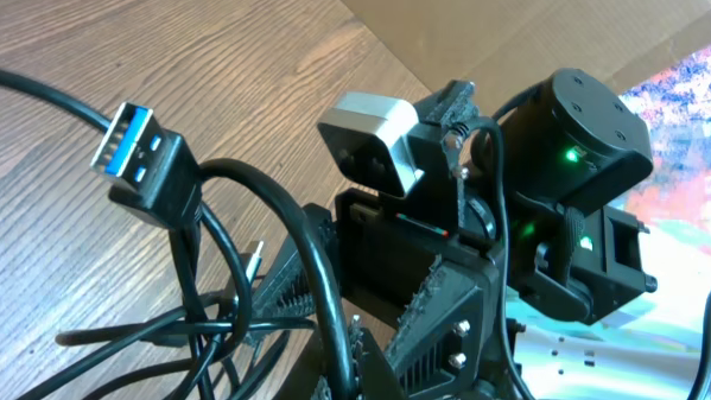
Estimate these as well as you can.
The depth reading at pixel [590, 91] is 198 millimeters.
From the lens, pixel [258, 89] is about 572 millimeters away.
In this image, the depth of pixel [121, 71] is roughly 459 millimeters.
